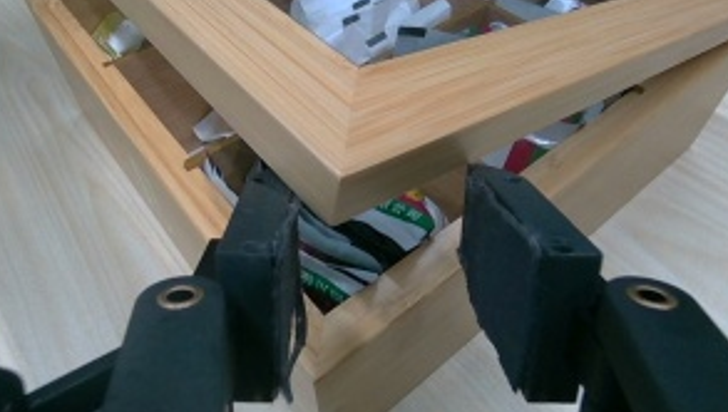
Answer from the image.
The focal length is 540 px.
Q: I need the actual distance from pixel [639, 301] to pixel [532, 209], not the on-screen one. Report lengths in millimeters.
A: Roughly 19 millimeters in a straight line.
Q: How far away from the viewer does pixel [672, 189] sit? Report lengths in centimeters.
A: I'd estimate 26.1 centimeters.
